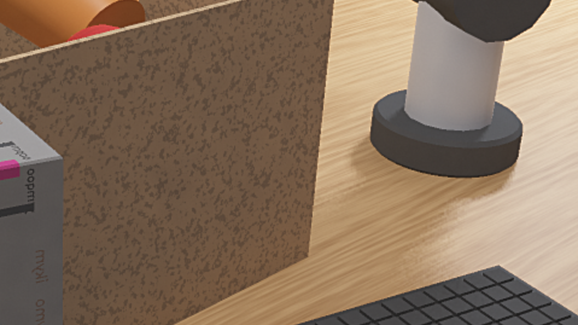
more distant of the spot at (365, 314) / the spot at (492, 98): The spot at (492, 98).
further back: the spot at (244, 39) or the spot at (541, 219): The spot at (541, 219).
which farther the spot at (460, 54) or the spot at (243, 178): The spot at (460, 54).
